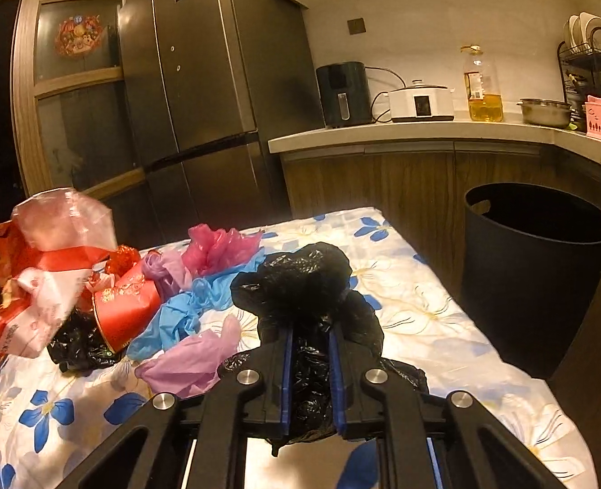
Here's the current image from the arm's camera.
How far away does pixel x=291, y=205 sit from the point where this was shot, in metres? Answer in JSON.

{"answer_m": 1.076}

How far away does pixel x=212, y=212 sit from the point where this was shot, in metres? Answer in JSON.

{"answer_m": 1.101}

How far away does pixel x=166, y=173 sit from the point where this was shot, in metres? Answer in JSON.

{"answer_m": 1.132}

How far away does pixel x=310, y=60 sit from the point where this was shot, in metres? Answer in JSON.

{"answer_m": 1.233}

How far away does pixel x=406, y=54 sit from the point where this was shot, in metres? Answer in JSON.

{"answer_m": 1.045}

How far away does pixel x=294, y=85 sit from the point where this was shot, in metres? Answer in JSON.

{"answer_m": 1.112}

